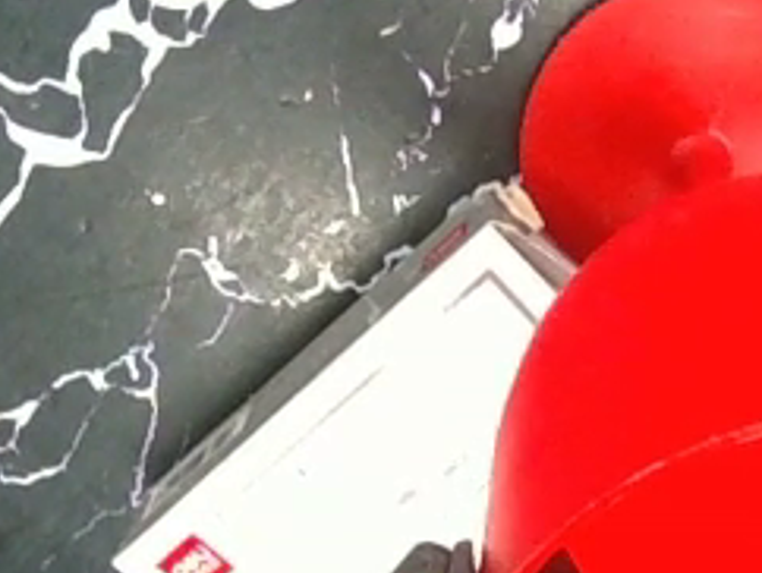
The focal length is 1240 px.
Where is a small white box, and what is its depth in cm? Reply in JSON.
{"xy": [351, 461], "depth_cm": 25.4}
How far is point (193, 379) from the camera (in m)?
0.281
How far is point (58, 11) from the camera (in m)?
0.247
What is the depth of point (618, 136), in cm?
25.4
